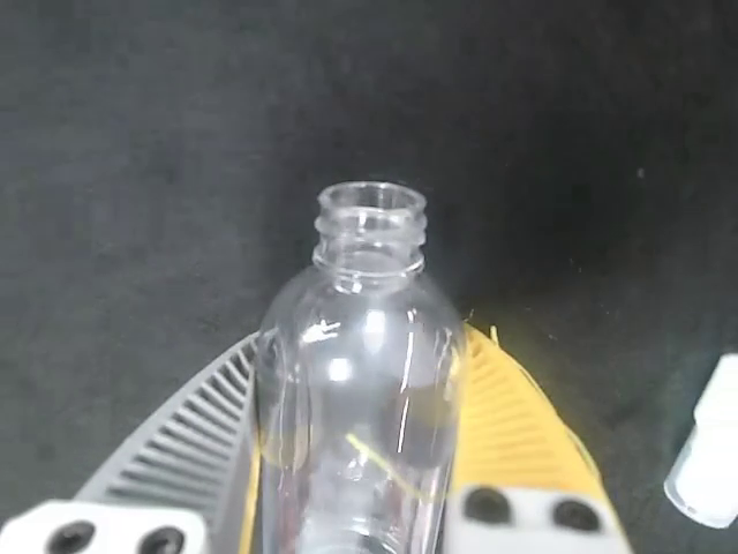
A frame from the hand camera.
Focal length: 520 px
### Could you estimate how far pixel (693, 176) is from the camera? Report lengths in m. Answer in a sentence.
The range from the camera to pixel (693, 176) is 0.123 meters.

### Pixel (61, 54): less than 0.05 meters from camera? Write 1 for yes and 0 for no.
0

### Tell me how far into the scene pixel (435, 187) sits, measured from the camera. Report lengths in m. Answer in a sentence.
Pixel (435, 187) has a depth from the camera of 0.128 meters.

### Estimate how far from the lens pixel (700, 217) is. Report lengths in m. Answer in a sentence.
From the lens, pixel (700, 217) is about 0.126 meters away.

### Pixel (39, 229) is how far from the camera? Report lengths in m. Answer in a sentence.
The distance between the camera and pixel (39, 229) comes out to 0.142 meters.

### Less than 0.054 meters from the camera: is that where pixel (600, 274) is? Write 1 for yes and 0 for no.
0

